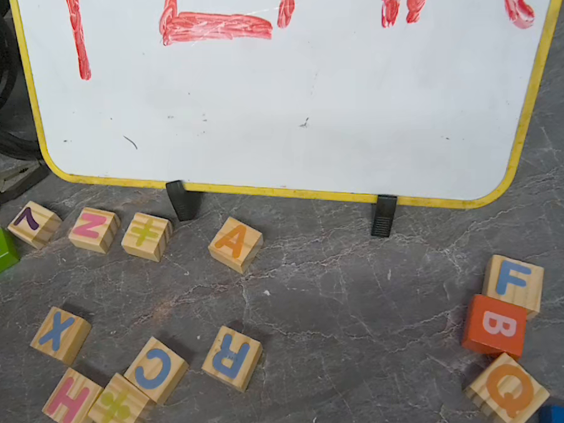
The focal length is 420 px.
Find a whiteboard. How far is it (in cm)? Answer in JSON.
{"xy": [332, 106], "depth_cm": 28.9}
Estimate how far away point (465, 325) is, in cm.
26.5
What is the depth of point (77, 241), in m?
0.339
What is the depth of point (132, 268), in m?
0.332
